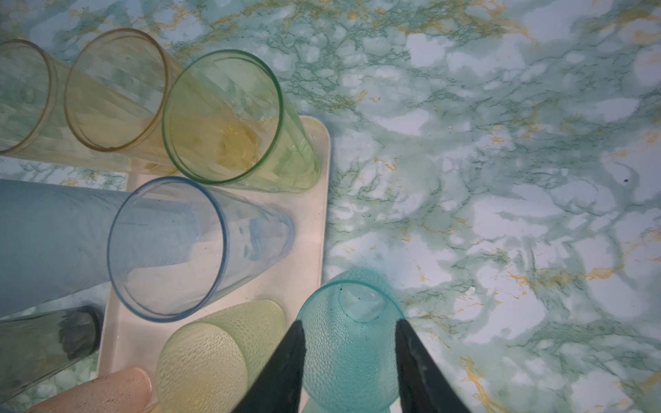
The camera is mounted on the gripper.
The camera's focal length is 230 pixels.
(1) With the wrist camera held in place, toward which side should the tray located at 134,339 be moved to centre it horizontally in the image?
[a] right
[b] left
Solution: a
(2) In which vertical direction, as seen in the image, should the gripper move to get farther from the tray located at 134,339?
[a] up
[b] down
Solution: a
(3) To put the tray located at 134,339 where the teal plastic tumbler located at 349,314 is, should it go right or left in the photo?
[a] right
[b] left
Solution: a
